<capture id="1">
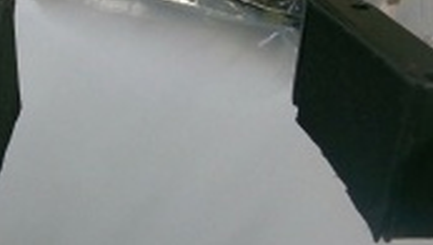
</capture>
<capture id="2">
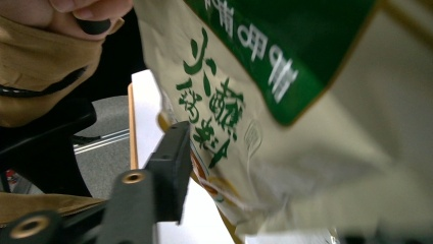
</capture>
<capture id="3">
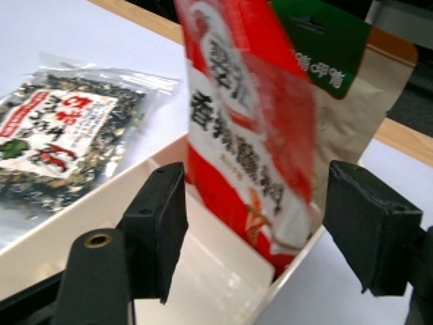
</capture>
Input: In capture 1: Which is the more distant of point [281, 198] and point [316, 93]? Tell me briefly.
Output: Point [281, 198] lies farther out.
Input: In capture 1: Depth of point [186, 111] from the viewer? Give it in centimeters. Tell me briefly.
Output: Approximately 21.8 cm.
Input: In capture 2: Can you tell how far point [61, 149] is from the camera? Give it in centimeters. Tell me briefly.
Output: Depth: 33.2 cm.
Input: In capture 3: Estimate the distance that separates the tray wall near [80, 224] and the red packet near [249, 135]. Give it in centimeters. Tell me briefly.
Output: Approximately 14.6 cm.
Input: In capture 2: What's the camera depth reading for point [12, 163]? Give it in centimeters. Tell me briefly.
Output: Its depth is about 29.1 cm.
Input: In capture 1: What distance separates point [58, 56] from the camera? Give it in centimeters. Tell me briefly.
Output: The depth is 21.7 cm.
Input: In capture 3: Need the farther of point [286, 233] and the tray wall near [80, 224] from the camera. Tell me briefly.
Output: Farther: the tray wall near [80, 224]
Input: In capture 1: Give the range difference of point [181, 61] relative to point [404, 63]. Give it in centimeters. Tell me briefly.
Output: Point [181, 61] is farther by 14.3 cm.
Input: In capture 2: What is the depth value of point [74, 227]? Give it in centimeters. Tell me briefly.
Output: About 6.2 cm.
